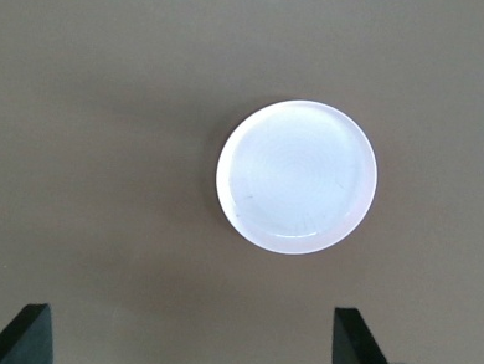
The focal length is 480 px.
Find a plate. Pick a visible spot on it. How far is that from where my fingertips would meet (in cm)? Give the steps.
Where the fingertips would meet: pixel (197, 318), depth ≈ 16.4 cm
Plate: pixel (295, 179), depth ≈ 57.1 cm
Forward = object depth - fingertip depth = 57.1 - 16.4 = 40.7 cm
Right of the fingertips ≈ 9.0 cm
Down from the fingertips ≈ -1.7 cm
Straight-line distance = sqrt(forward^2 + right^2 + down^2) = sqrt(40.7^2 + 9.0^2 + (-1.7)^2) = 41.7 cm
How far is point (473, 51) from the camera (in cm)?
54.4
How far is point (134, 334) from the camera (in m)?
0.621
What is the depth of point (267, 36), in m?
0.539
